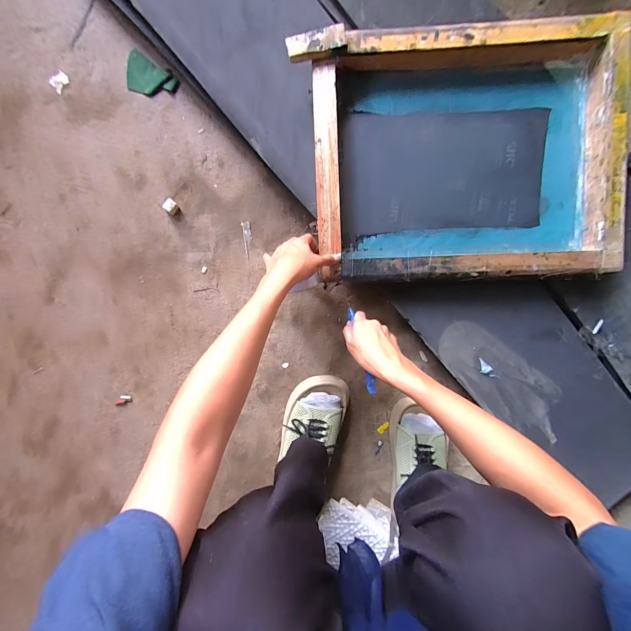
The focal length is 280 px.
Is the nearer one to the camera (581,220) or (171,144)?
(581,220)

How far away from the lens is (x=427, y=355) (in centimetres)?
53.4

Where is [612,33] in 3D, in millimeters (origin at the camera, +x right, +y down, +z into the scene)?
(429, -407, 422)

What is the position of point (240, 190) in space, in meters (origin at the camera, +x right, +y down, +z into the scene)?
(-0.139, -0.230, 0.532)

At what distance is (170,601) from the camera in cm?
14.6

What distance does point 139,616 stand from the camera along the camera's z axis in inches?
5.25

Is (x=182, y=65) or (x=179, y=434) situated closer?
(x=179, y=434)

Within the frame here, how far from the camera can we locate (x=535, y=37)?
43.0 cm

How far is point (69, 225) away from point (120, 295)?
0.495 feet

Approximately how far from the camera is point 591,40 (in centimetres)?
42.9

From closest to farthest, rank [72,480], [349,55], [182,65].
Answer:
1. [349,55]
2. [182,65]
3. [72,480]

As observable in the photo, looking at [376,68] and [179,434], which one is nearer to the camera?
[179,434]

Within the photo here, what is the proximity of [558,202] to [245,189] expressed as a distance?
53.5cm

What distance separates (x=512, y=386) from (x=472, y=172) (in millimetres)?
369

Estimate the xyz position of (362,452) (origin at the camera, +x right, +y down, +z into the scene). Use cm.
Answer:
(9.1, 26.4, 54.0)

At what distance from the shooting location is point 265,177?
0.53 metres

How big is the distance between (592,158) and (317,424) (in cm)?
61.2

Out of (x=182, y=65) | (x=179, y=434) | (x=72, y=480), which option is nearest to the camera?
(x=179, y=434)

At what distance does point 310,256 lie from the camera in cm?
39.4

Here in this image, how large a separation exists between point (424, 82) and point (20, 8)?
2.326 ft

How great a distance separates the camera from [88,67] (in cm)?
52.0

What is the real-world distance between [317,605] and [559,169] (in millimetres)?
650

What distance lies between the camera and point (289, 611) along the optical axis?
0.500 feet
